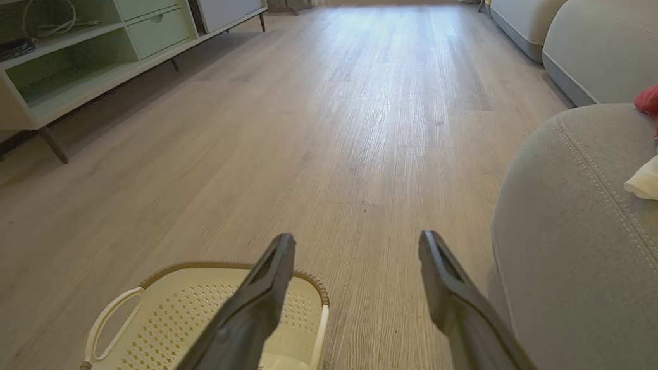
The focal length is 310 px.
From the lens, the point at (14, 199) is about 1.03 m away.
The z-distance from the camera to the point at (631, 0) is 0.96 m.
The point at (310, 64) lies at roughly 1.85 m from the camera.
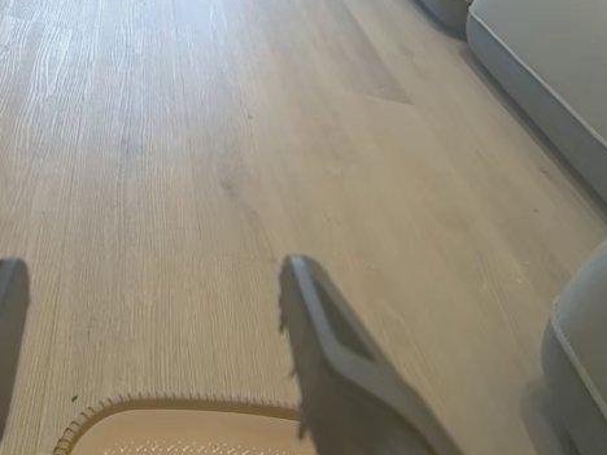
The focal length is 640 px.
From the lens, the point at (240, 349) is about 0.75 m away.
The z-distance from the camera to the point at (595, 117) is 1.39 m.
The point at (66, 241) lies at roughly 0.77 m from the camera.
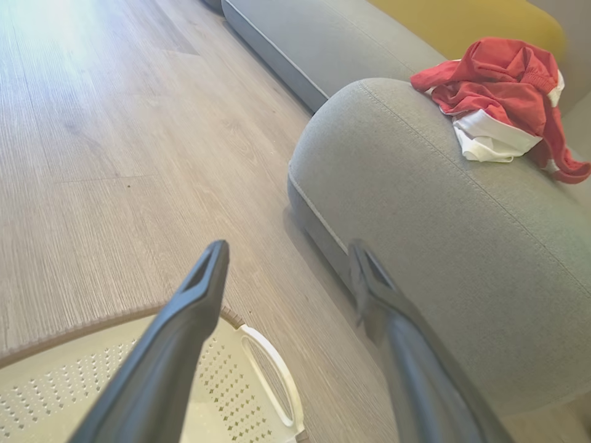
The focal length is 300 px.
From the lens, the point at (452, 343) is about 0.43 m away.
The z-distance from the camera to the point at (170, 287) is 0.49 m.
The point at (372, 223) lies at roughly 0.49 m from the camera.
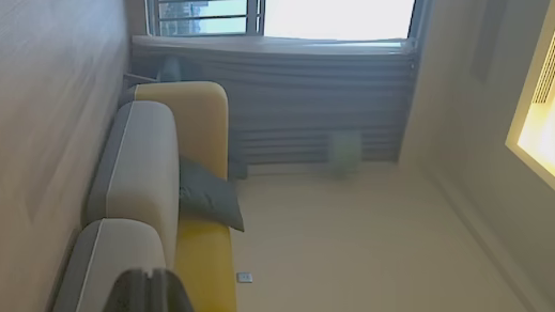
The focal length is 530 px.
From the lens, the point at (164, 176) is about 2.33 m away.
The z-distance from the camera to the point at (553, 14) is 3.62 m.
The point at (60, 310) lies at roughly 1.46 m from the camera.
